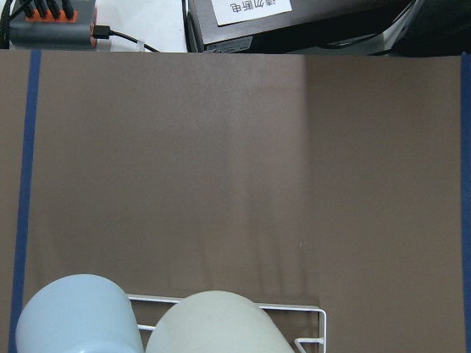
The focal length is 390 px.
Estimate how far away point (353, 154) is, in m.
0.358
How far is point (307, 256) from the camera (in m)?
0.349
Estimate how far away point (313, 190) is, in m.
0.355
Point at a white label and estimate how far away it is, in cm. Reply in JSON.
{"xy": [236, 3], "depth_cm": 40.8}
